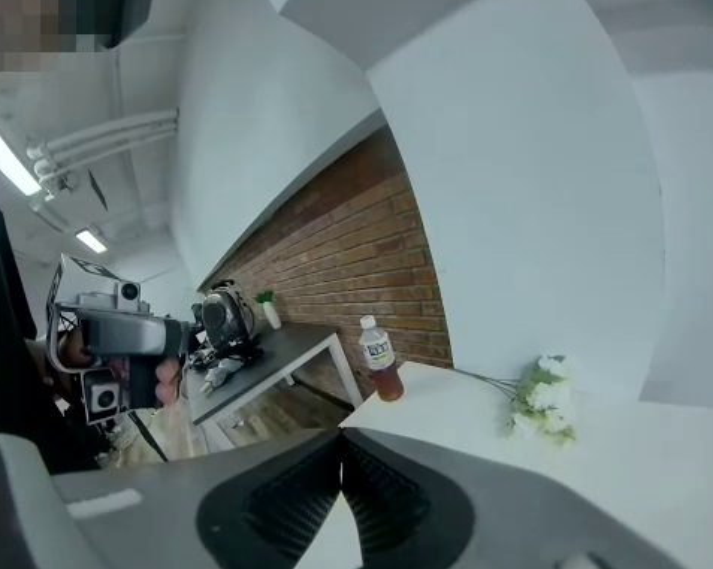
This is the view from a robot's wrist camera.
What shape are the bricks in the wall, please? Rectangular.
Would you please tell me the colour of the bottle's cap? The bottle's cap is white.
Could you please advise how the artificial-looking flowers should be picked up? Gently, by the stems.
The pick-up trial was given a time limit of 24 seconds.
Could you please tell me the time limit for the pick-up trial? 24 seconds.
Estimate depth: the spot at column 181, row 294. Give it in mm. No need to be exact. 4190 mm.
